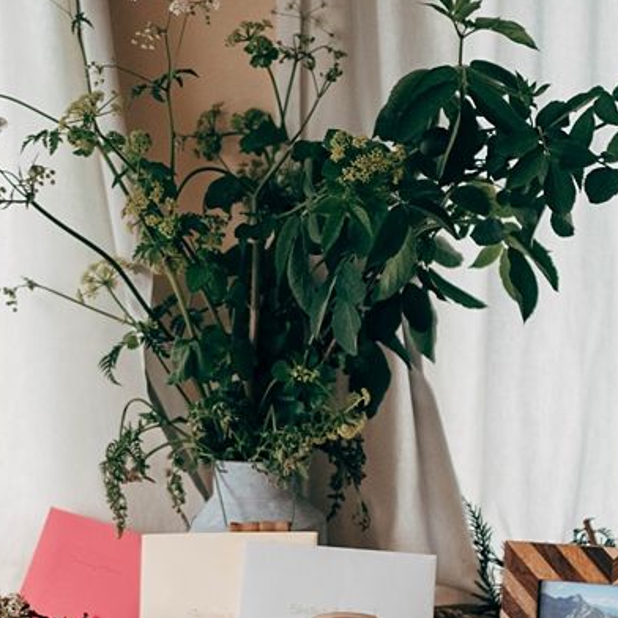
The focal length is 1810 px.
How far is the white paper on table at (335, 591) from the coral pink envelope at (85, 576), in metres? -> roughly 0.4 m
